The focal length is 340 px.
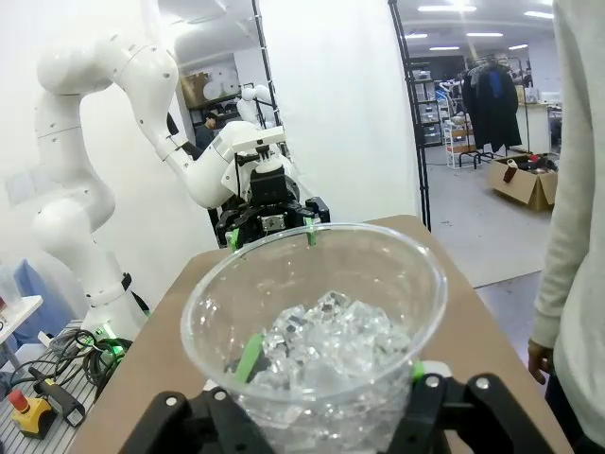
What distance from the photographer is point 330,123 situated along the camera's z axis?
216.8 centimetres

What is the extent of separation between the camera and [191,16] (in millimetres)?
3221

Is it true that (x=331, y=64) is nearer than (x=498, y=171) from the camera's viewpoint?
Yes

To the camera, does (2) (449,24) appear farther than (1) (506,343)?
Yes

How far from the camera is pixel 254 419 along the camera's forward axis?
92 millimetres

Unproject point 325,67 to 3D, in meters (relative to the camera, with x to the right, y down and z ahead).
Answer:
(0.184, -1.090, 2.018)

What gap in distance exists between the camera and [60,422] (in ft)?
1.707

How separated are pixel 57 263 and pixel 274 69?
77.89 inches

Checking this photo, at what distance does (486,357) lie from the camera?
343 millimetres

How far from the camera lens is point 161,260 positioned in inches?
73.89

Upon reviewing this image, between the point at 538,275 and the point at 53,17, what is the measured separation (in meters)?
3.314

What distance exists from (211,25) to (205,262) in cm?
410.3

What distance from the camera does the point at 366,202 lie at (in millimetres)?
2342

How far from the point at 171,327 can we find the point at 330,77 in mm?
1932

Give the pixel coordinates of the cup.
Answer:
[317, 323]

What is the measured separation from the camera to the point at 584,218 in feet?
1.062

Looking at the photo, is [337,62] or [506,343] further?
[337,62]

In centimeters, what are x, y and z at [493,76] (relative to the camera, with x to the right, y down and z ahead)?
(230.9, -190.0, 326.9)
